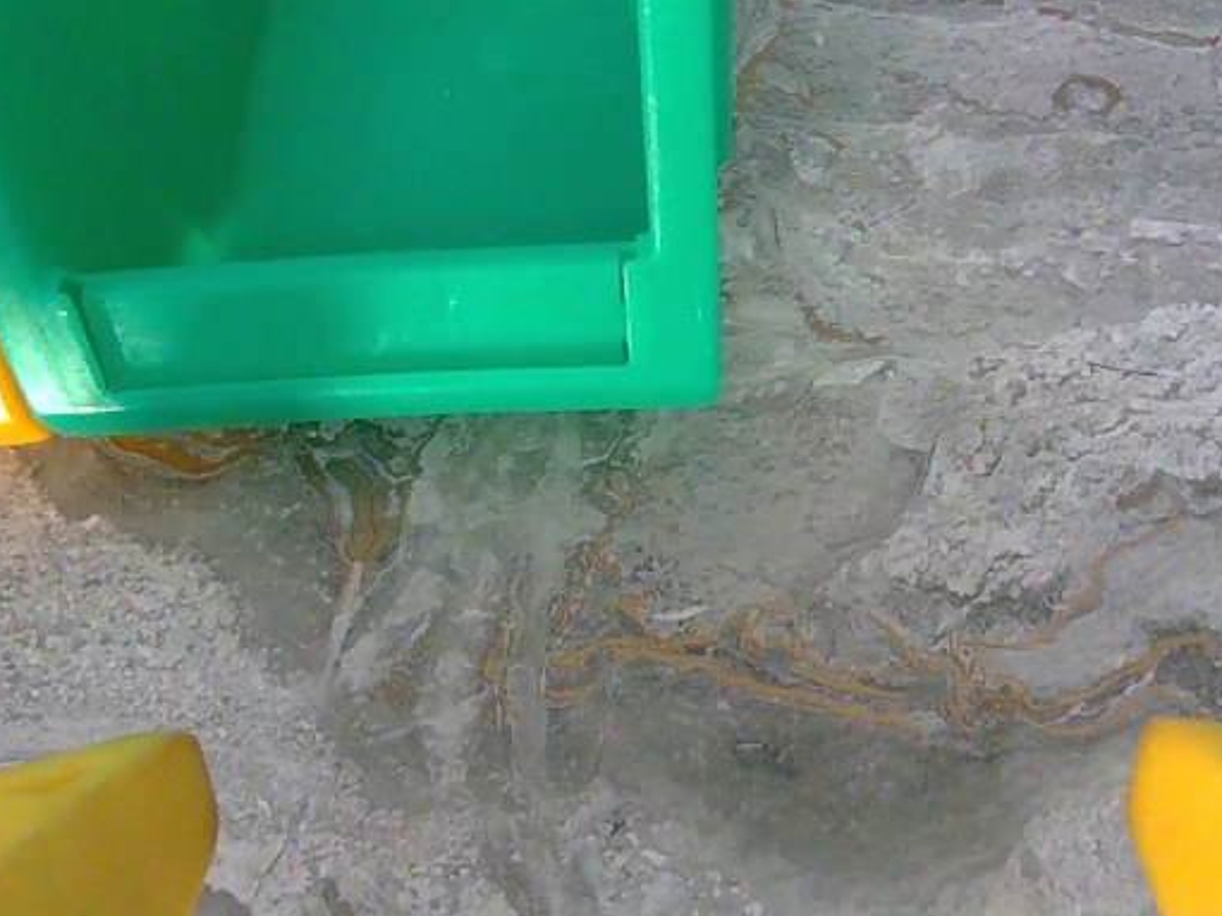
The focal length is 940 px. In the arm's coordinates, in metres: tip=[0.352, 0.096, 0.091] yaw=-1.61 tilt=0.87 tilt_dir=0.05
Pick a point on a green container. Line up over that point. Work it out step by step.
Green container: at (295, 132)
Where the gripper would land: (719, 799)
Offset right in the image ≈ -0.095 m
Offset up in the image ≈ 0.147 m
Image right, in the arm's axes = (cos(yaw), sin(yaw)) = (cos(-1.61), sin(-1.61)) = (-0.039, -0.999)
Image up, in the arm's axes = (-sin(yaw), cos(yaw)) = (0.999, -0.039)
Move = offset right × image right + offset up × image up = -0.095 × (-0.039, -0.999) + 0.147 × (0.999, -0.039) = (0.151, 0.089) m
Goal = tip + move = (0.352, 0.096) + (0.151, 0.089) = (0.503, 0.185) m
Length of the move = √(0.151² + 0.089²) = 0.175 m
Lined up to begin with (within 0.02 m)? 0.175 ≥ 0.02, so no
